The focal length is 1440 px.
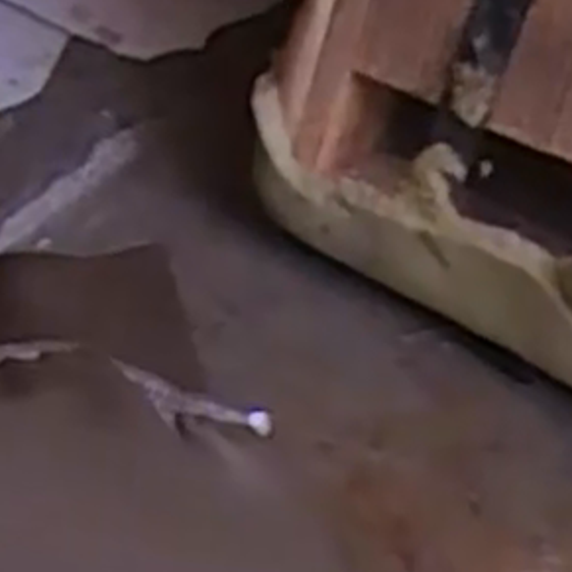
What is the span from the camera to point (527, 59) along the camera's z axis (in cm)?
75.1

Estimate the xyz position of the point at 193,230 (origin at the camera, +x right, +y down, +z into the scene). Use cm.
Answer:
(-5.5, -3.2, 85.0)

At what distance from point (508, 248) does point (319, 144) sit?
133 mm

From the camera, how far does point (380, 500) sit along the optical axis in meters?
0.708

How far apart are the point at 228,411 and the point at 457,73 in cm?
21.3

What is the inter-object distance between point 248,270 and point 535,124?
189 millimetres

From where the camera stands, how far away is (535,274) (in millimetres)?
716

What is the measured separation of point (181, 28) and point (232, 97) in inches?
3.88

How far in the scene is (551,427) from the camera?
743mm

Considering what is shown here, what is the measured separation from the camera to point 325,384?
75.4 centimetres

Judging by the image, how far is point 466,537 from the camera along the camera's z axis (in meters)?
0.696

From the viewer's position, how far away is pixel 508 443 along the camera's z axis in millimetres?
736

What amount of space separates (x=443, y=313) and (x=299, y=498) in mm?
149

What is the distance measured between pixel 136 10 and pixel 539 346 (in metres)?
0.408

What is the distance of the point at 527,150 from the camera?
0.744 meters

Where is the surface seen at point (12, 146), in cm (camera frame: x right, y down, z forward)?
(-16.6, -8.5, 86.9)

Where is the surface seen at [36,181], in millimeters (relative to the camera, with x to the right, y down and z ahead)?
(-148, -62, 849)

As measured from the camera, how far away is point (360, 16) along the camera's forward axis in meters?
0.761
